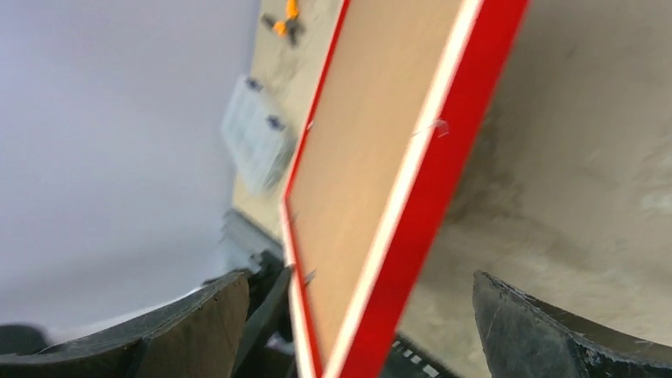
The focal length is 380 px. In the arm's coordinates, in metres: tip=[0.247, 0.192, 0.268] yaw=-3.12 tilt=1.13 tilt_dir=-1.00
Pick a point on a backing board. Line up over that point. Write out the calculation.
Backing board: pixel (419, 52)
Spot straight below the gripper: (402, 277)
Offset right in the image ≈ -0.025 m (measured in the arm's xy plane; from this camera angle, the point appears right of the landing spot)
Offset up in the image ≈ 0.127 m
Image right, in the arm's axes = (cos(yaw), sin(yaw)) = (cos(-3.12), sin(-3.12)) = (-1.000, -0.022)
Image up, in the arm's axes = (-sin(yaw), cos(yaw)) = (0.022, -1.000)
Move = offset right × image right + offset up × image up = -0.025 × (-1.000, -0.022) + 0.127 × (0.022, -1.000) = (0.028, -0.126) m
Goal = tip + move = (0.247, 0.192) + (0.028, -0.126) = (0.275, 0.066) m
Length of the move = √(0.028² + (-0.126)²) = 0.129 m
Lined up before moving (within 0.02 m)? 0.129 ≥ 0.02, so no
